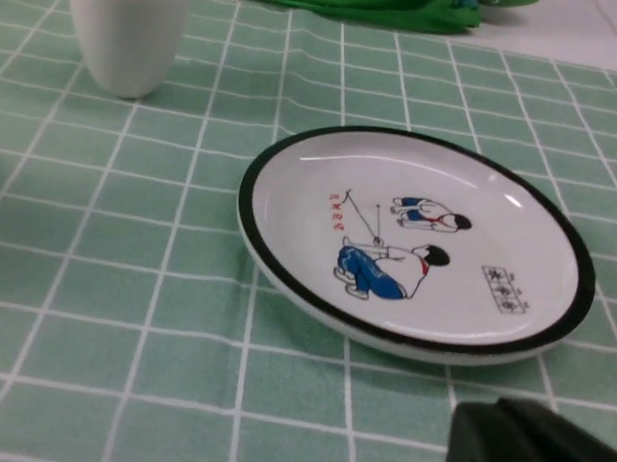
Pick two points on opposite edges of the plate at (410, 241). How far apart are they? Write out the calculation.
True size ~ 19.2 cm
Edge pixels: (241, 184), (589, 308)
Apparent size = sqrt((589 - 241)**2 + (308 - 184)**2) = 369 px
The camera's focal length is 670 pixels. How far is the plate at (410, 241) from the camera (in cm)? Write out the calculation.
Distance = focal length * true size / apparent size = 670 * 19.2 / 369 = 34.9 cm
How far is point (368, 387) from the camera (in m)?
0.312
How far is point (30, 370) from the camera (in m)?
0.291
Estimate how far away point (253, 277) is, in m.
0.354
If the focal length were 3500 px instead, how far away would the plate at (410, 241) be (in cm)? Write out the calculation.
Distance = focal length * true size / apparent size = 3500 * 19.2 / 369 = 182.1 cm
